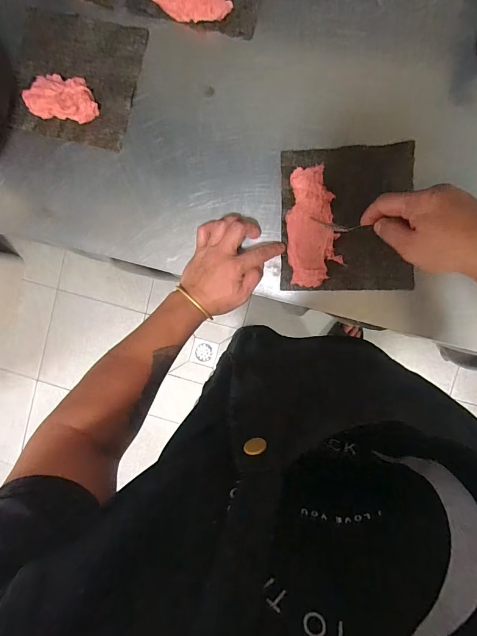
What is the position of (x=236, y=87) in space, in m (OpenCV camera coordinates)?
(-0.003, -0.333, 0.498)

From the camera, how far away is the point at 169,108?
51.2cm

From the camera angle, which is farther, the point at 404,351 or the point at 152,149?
the point at 404,351

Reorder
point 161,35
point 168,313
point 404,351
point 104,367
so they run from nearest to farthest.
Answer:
point 104,367 → point 168,313 → point 161,35 → point 404,351

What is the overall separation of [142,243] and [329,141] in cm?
31.4

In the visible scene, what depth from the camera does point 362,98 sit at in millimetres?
484

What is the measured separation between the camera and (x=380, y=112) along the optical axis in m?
0.482

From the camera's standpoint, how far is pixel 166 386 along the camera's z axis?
1.316 meters

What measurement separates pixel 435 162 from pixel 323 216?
0.546ft

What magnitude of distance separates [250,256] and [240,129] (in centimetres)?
19.5

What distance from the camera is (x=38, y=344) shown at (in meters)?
1.451

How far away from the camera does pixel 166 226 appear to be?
0.527 metres

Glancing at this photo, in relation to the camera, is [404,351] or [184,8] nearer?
[184,8]

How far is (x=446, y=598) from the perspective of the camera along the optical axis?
0.147 meters

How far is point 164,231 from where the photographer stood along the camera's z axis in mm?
528

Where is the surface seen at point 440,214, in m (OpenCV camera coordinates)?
(0.195, -0.100, 0.333)

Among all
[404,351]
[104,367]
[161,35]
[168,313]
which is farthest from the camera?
[404,351]

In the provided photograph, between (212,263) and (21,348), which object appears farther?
(21,348)

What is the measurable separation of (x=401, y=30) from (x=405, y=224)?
0.316 m

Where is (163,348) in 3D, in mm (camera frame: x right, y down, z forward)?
(-94, 37, 428)

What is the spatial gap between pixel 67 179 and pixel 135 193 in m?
0.117

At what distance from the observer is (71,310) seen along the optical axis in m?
1.405

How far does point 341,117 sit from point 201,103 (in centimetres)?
20.4
